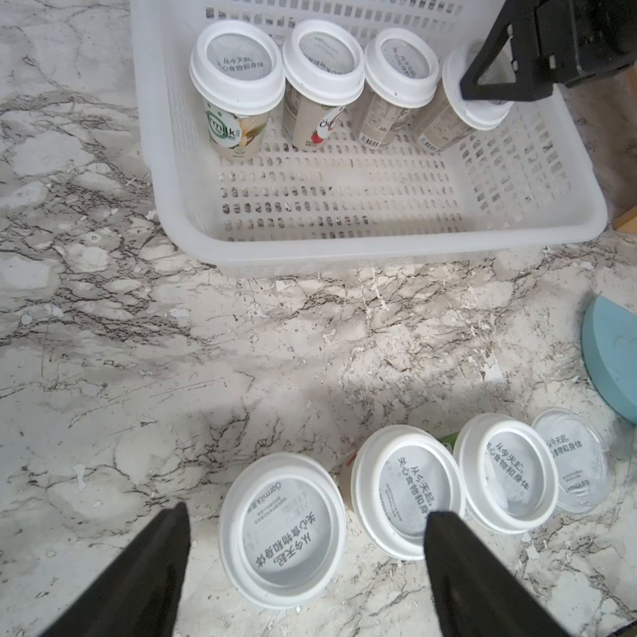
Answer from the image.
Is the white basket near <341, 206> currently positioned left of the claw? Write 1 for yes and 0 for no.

0

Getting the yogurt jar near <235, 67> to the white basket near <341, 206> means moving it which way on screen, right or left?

Right

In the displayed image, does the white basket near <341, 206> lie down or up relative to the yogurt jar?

Down

